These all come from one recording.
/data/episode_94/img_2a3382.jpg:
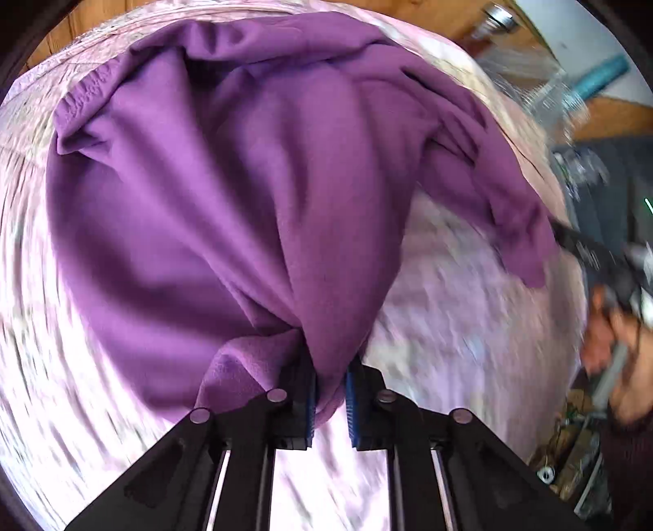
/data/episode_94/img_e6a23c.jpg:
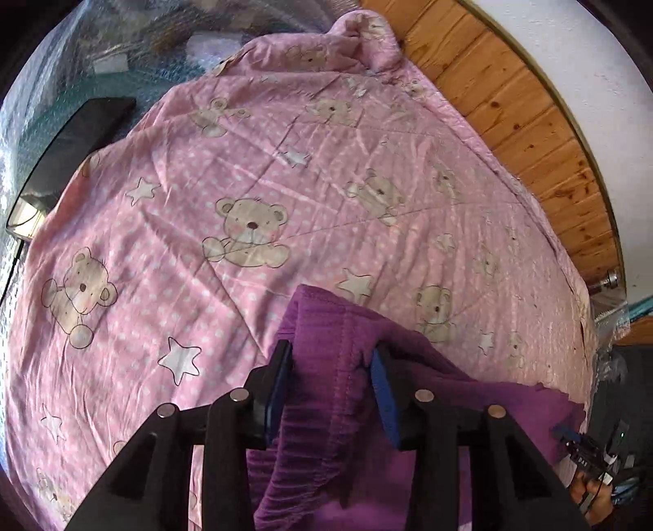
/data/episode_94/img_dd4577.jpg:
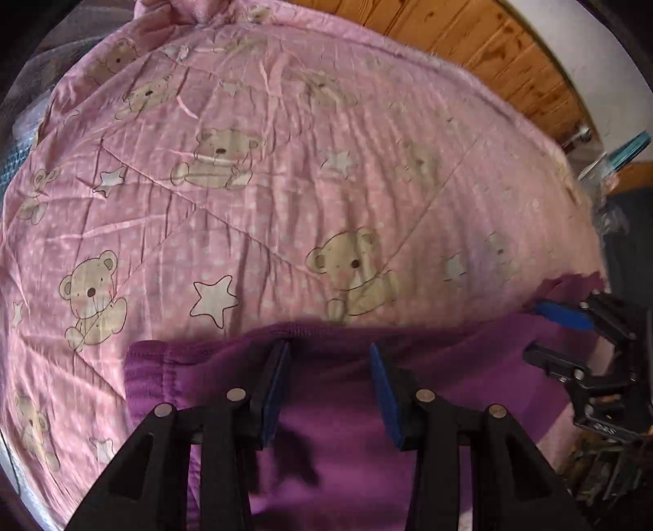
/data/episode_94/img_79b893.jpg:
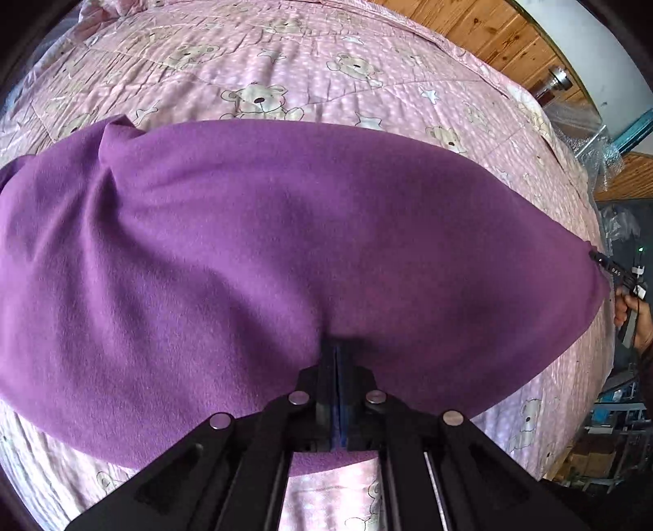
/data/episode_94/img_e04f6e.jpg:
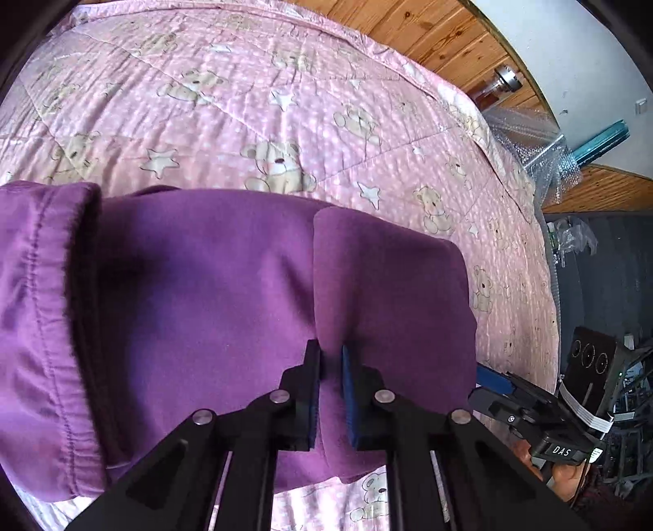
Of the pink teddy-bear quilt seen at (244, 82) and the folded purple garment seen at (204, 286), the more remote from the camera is the pink teddy-bear quilt.
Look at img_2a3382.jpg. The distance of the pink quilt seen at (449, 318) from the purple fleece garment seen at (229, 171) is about 17.4 cm.
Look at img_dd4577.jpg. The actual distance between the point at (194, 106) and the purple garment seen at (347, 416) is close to 25.5 cm.
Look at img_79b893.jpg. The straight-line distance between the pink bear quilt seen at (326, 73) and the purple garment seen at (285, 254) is 18.7 cm.
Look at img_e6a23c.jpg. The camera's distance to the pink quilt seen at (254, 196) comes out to 17.5 cm.
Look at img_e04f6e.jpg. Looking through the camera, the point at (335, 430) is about 11.0 cm away.
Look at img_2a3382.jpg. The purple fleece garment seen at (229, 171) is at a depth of 11.2 cm.
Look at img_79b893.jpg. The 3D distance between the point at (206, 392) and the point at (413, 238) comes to 13.4 cm.
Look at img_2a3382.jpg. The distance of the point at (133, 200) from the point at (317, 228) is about 10.4 cm.
